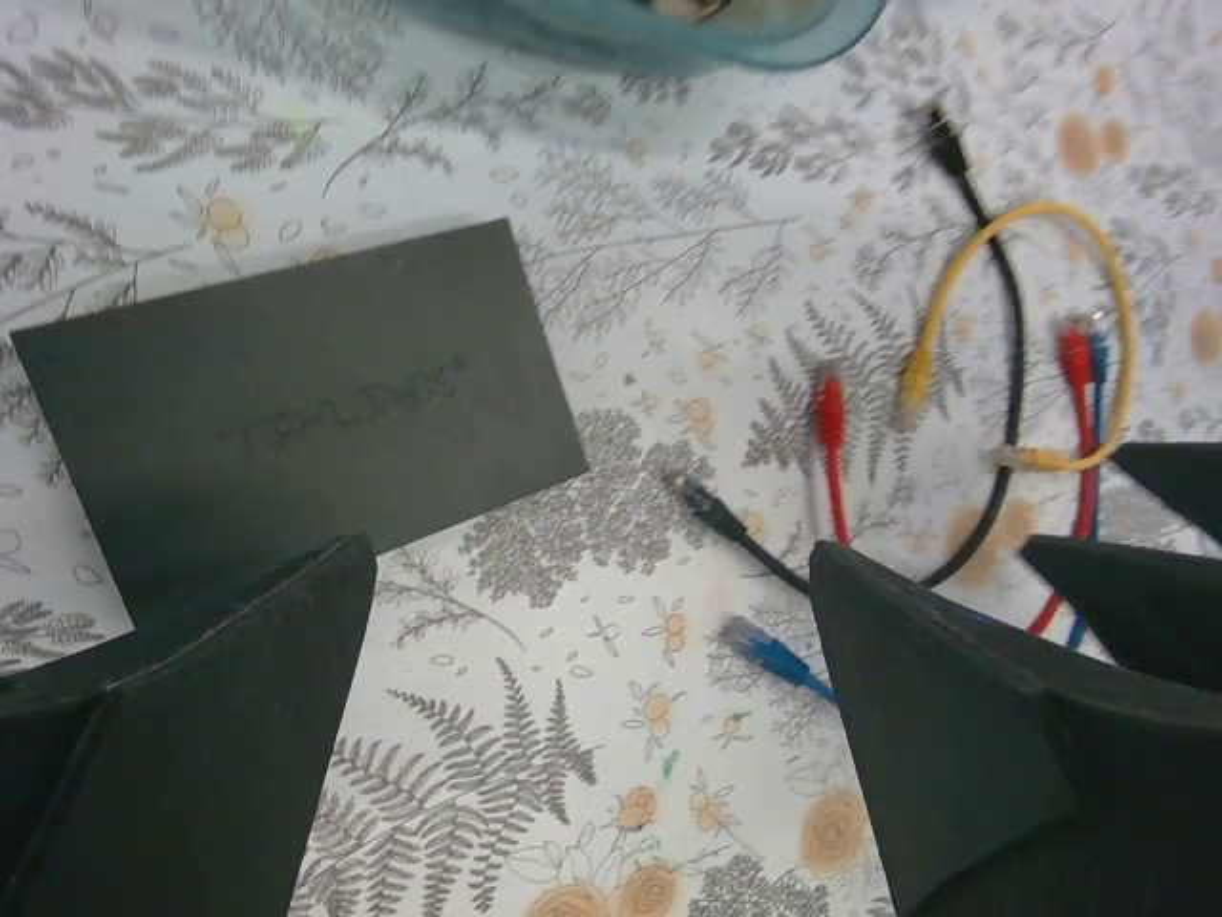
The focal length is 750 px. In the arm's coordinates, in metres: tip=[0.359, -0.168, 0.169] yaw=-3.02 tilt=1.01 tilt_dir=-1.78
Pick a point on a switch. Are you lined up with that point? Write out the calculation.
Switch: pixel (289, 411)
Where the gripper would land if lowered straight down: (426, 534)
Gap right in the picture ≈ -0.046 m
Gap up in the picture ≈ 0.040 m
Picture right, in the arm's axes = (cos(yaw), sin(yaw)) = (cos(-3.02), sin(-3.02)) = (-0.993, -0.121)
Picture up, in the arm's axes = (-sin(yaw), cos(yaw)) = (0.121, -0.993)
Move = gap right · picture right + gap up · picture up = -0.046 · (-0.993, -0.121) + 0.040 · (0.121, -0.993) = (0.051, -0.034) m
New position = tip + move = (0.359, -0.168) + (0.051, -0.034) = (0.410, -0.202) m
Distance to move = √(0.051² + (-0.034)²) = 0.061 m
Lined up (within 0.02 m)? 0.061 ≥ 0.02, so no
